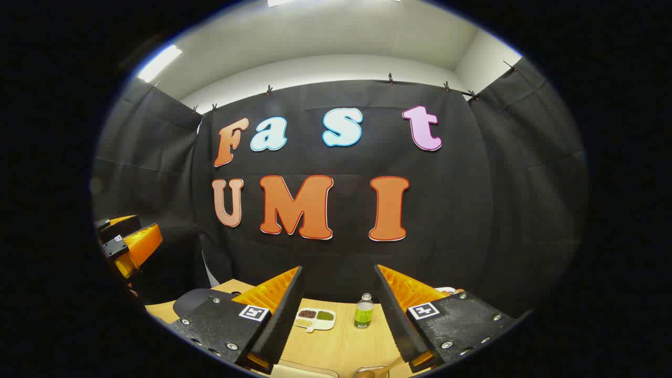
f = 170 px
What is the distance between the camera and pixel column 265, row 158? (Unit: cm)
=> Close to 75.4 centimetres.
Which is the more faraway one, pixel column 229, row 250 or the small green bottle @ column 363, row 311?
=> Pixel column 229, row 250 is further away.
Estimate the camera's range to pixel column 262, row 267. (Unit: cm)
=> Somewhere near 72.2 centimetres.
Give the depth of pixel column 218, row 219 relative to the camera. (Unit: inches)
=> About 30.7 inches from the camera.
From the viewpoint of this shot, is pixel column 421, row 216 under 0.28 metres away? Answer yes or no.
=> No
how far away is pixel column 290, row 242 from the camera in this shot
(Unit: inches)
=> Approximately 28.0 inches.
